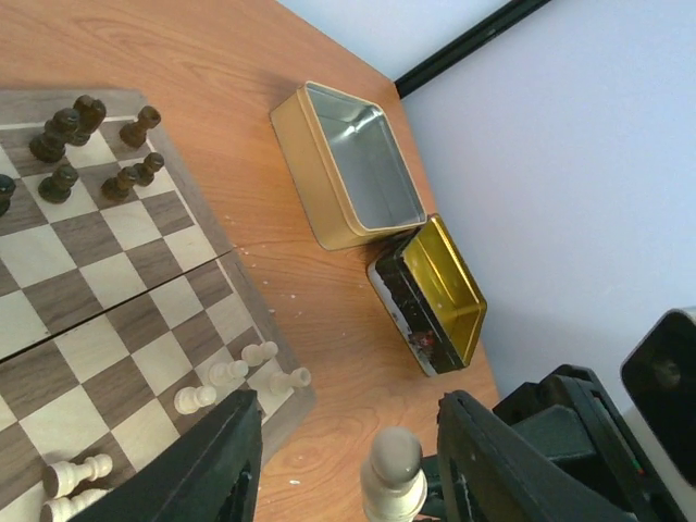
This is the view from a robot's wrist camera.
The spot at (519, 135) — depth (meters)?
It's 0.764 meters away.
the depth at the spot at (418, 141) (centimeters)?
The spot at (418, 141) sits about 88.7 centimeters away.
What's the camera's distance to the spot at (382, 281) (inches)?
Approximately 20.4 inches.
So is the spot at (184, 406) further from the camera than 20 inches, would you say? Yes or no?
no
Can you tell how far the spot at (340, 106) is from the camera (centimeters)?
The depth is 55.1 centimeters.
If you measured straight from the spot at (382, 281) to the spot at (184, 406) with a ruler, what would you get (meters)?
It comes to 0.304 meters.
